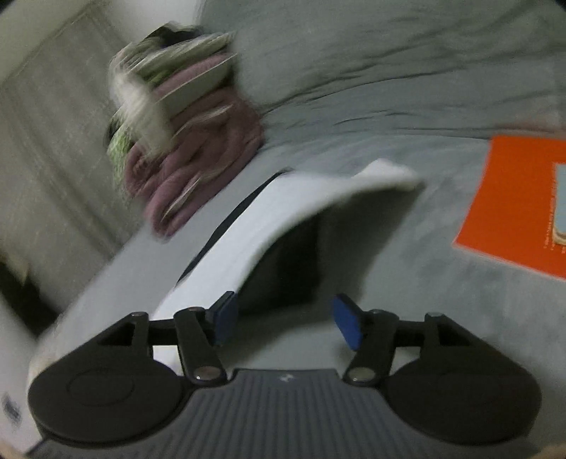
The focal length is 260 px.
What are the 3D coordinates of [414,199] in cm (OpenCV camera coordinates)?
(13.2, -3.6, 24.6)

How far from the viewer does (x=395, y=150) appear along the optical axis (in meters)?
0.319

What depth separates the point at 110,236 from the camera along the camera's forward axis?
189.1 centimetres

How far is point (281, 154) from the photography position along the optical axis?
2.044 feet

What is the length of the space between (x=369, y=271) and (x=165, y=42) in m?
1.030

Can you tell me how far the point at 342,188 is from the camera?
22.0 cm

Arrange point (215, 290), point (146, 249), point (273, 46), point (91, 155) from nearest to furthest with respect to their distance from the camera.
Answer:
point (215, 290) → point (273, 46) → point (146, 249) → point (91, 155)

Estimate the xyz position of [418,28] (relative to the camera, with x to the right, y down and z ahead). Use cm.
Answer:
(17.3, -26.9, 23.2)

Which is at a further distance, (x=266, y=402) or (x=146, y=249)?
(x=146, y=249)

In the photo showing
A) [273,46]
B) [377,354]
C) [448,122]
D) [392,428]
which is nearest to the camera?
[392,428]

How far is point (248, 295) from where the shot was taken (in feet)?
0.675

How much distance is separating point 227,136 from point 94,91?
1.861 m

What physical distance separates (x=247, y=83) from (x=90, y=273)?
213.5 cm

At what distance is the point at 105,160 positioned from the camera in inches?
69.13

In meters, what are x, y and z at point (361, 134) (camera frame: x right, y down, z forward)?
(0.126, -0.167, 0.406)

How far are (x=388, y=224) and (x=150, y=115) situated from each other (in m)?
0.680

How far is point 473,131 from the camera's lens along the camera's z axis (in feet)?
0.772

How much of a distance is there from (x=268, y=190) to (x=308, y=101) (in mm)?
377

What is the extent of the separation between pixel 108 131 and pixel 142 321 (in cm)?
124.8

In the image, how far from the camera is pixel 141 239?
1018 millimetres

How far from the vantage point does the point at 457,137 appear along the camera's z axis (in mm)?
257

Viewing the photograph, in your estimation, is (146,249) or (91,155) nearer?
(146,249)

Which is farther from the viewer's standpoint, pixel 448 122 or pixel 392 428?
pixel 448 122
